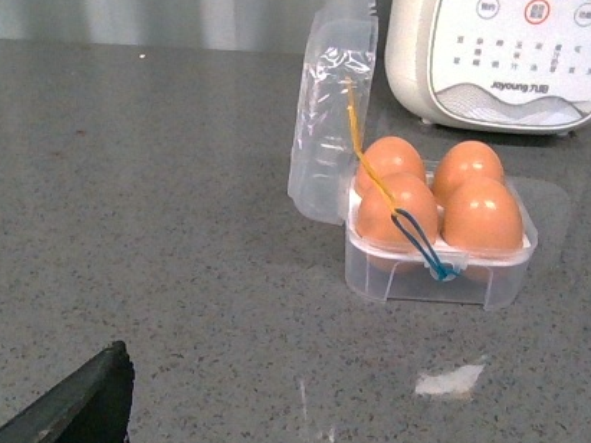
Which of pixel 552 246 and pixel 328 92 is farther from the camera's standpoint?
pixel 552 246

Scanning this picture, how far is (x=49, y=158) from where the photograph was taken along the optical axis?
449mm

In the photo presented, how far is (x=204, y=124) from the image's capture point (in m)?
0.518

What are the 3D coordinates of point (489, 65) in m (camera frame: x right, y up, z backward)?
(0.155, 0.124, -0.455)

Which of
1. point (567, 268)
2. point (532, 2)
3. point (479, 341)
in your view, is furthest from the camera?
point (532, 2)

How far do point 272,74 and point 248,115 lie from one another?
0.485ft

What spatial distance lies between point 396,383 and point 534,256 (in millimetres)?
147

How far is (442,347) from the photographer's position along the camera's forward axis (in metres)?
0.274

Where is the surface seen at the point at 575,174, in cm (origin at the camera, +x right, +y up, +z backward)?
(22.5, 3.7, -45.4)

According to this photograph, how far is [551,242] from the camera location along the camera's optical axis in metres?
0.364

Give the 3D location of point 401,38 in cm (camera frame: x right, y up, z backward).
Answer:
(9.3, 15.9, -50.0)

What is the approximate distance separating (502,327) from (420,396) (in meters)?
0.070

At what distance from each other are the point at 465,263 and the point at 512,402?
0.069m

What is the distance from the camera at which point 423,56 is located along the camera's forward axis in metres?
0.471

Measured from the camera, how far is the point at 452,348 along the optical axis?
0.273 metres

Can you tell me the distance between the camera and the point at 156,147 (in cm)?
47.1

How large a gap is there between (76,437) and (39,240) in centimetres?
29.5

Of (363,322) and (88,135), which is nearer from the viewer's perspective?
(363,322)

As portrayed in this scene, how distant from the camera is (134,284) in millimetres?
312

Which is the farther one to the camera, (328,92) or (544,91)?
(544,91)

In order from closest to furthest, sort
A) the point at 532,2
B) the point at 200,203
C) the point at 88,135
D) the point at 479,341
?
the point at 479,341 → the point at 200,203 → the point at 532,2 → the point at 88,135

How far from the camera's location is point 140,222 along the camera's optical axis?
369 mm

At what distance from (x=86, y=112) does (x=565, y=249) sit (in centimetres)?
42.0
